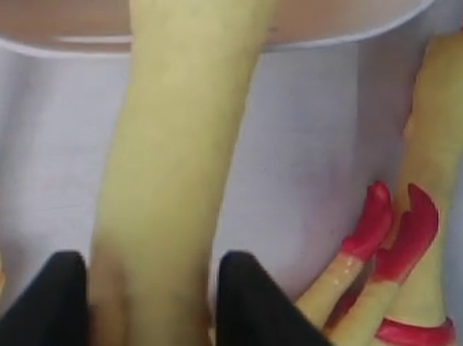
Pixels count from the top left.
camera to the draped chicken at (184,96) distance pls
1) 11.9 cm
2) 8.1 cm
1)

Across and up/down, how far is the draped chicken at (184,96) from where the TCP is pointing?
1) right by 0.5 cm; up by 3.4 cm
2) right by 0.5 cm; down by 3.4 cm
1)

